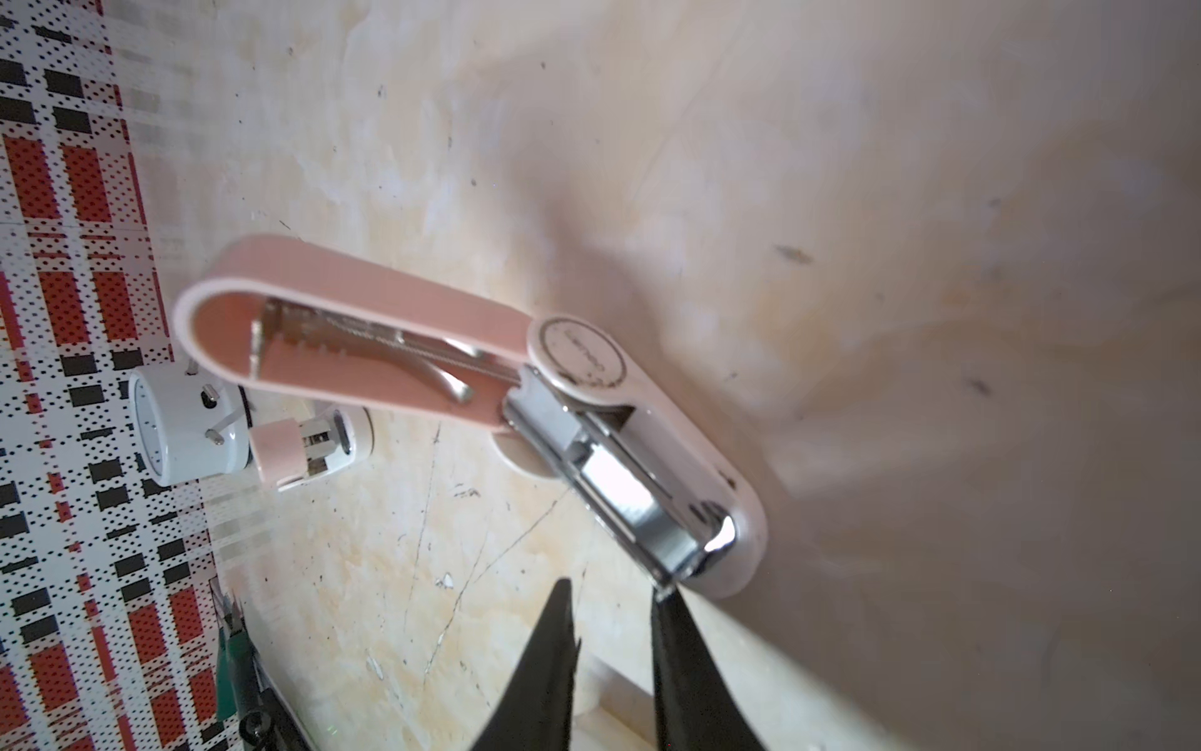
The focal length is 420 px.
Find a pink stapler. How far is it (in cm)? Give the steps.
Position in the image: (298, 319)
Endpoints: (219, 259), (765, 525)
Size in pixels = √((765 - 219)² + (525 - 259)²) = 607 px
Actual size ≈ 10.3 cm
Distance from the camera = focal length × actual size / size in pixels = 420 × 10.3 / 607 = 7.1 cm
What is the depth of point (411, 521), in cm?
18.4
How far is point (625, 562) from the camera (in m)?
0.11
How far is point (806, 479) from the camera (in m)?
0.08
